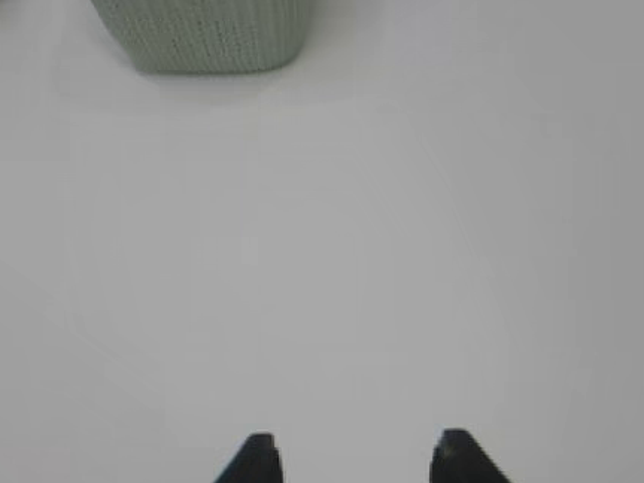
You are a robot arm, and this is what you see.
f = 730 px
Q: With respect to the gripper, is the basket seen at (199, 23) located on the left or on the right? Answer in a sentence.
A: With respect to the fingers, the basket seen at (199, 23) is located on the left.
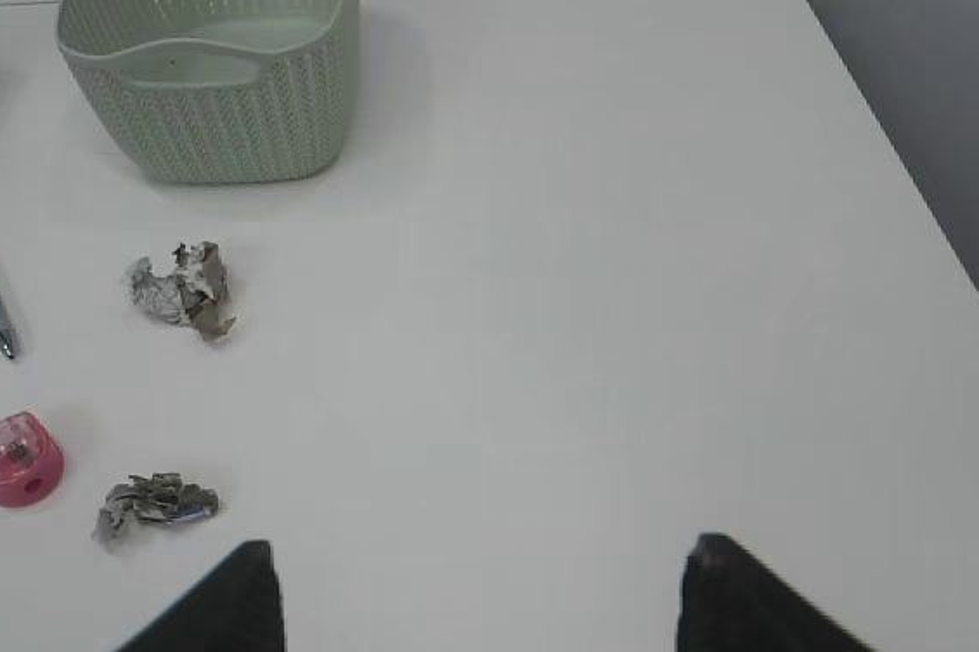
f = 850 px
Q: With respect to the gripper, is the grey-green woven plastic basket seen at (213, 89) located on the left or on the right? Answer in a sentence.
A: With respect to the fingers, the grey-green woven plastic basket seen at (213, 89) is located on the left.
